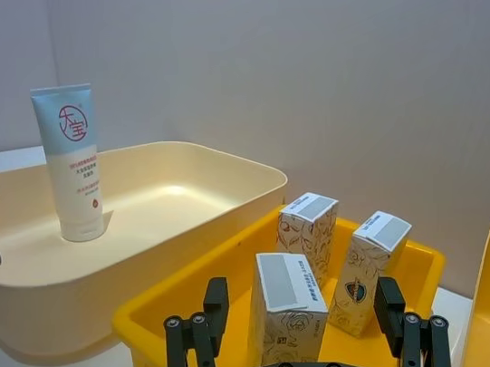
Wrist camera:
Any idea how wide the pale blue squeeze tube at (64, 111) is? Something like 5.1 cm.
